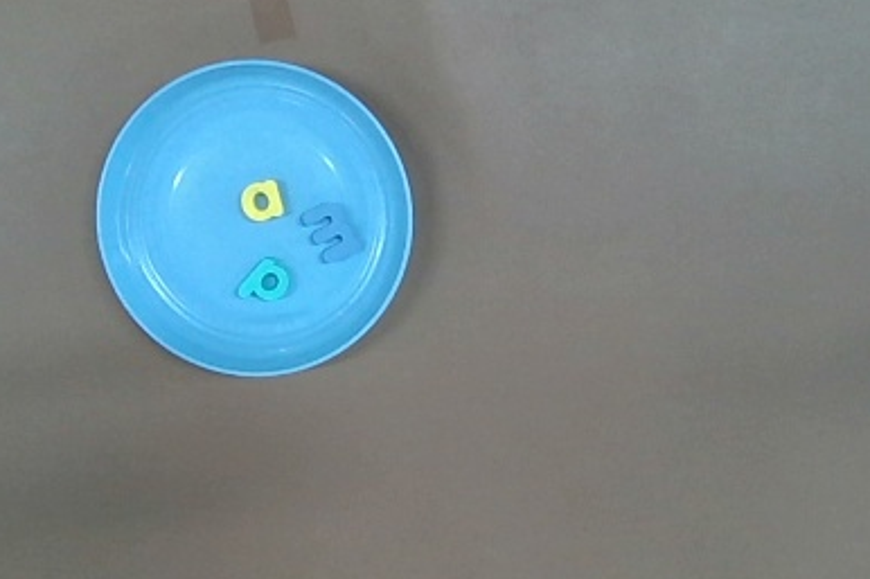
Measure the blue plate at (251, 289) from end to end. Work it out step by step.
Actual size ~ 19.7 cm
Edges: (254, 61), (254, 375)
Apparent size = 375 - 61 = 314 px
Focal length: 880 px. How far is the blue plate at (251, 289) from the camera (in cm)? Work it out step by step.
Depth = focal length * actual size / apparent size = 880 * 19.7 / 314 = 55.2 cm
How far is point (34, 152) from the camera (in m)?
0.565
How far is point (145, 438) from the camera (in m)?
0.590
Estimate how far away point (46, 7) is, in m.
0.552
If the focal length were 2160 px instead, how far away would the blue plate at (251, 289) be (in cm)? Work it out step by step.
Depth = focal length * actual size / apparent size = 2160 * 19.7 / 314 = 135.5 cm
